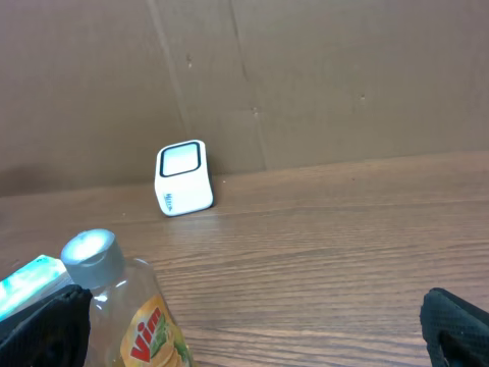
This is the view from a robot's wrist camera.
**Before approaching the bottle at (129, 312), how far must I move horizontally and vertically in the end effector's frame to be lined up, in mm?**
Left by 84 mm, down by 88 mm.

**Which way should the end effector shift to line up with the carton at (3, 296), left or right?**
Left.

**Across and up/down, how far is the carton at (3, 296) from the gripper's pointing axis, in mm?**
Left by 203 mm, down by 115 mm.

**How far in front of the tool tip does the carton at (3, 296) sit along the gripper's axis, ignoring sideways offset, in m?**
0.121 m.

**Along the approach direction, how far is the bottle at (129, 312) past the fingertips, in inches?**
3.2 in.

